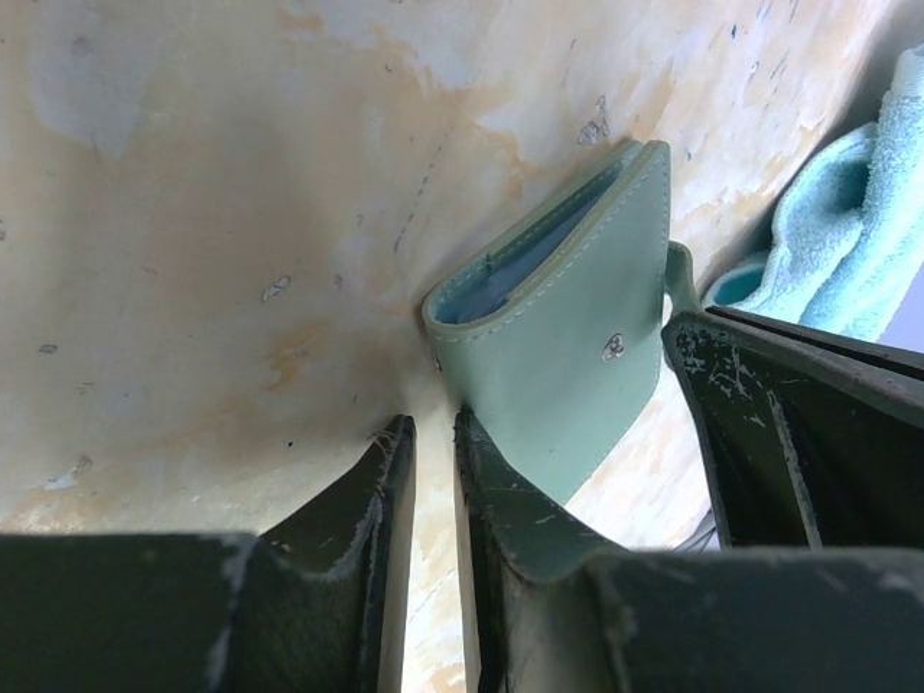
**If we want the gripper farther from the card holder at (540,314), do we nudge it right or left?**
left

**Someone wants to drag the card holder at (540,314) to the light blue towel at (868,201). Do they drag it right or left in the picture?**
right

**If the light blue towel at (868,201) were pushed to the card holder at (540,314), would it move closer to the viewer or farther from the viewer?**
closer

